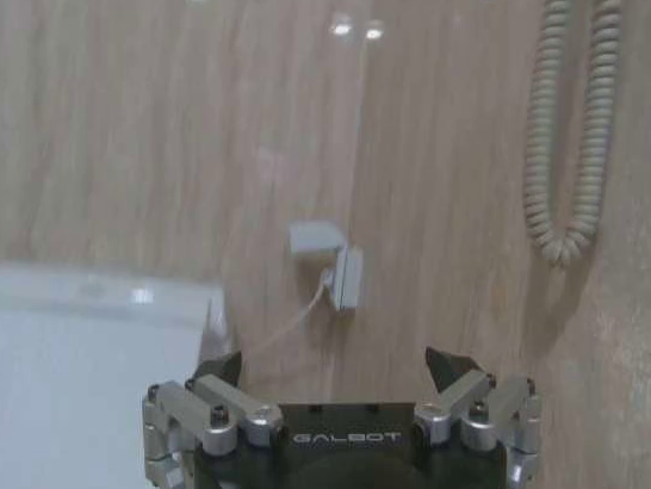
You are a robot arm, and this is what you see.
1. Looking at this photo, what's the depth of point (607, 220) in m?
roughly 0.291m
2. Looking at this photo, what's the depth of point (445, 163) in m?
roughly 0.550m
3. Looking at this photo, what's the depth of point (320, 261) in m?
roughly 0.885m
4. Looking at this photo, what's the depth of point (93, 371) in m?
roughly 0.466m
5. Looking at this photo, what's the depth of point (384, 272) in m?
roughly 0.737m
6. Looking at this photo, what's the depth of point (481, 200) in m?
roughly 0.457m
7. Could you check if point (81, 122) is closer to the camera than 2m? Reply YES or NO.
YES
